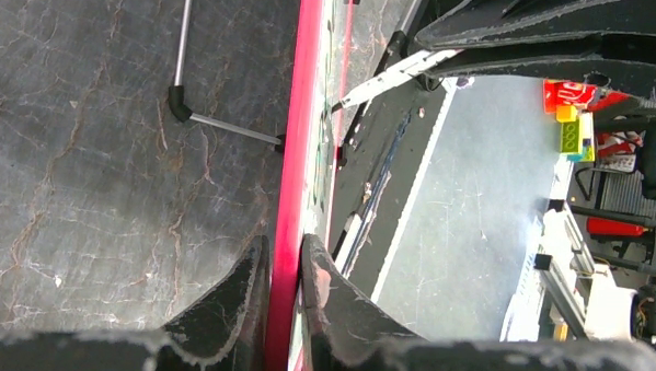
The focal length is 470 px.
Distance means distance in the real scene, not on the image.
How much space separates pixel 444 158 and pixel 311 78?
1.674 feet

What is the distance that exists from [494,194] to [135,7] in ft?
1.864

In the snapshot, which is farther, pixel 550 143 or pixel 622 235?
pixel 622 235

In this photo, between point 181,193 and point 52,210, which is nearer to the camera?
point 52,210

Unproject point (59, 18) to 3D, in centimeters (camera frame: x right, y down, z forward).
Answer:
(-15.9, -9.9, 26.7)

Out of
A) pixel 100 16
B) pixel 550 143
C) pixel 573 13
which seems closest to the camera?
pixel 573 13

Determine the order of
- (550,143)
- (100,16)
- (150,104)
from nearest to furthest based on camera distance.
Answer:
1. (100,16)
2. (150,104)
3. (550,143)

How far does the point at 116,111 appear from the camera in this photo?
29.3cm

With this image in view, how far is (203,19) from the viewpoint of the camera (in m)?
0.340

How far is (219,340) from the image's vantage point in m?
0.072

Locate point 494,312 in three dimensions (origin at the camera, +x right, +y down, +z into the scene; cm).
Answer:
(24.4, 18.8, 71.8)

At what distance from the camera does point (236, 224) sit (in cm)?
36.4

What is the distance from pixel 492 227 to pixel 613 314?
1.576 ft

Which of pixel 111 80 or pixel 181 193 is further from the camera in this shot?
pixel 181 193

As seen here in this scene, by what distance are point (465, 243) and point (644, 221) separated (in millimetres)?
4132

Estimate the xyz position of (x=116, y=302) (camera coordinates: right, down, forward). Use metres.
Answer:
(-0.136, 0.075, 0.293)

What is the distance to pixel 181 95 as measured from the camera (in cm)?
32.6

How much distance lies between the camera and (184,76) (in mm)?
329

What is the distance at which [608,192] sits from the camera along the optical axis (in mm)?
4291

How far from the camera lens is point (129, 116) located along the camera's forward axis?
0.983 feet

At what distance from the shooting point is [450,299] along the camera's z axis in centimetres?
61.6

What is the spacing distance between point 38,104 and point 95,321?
0.445 ft

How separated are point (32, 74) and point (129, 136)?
0.066 metres
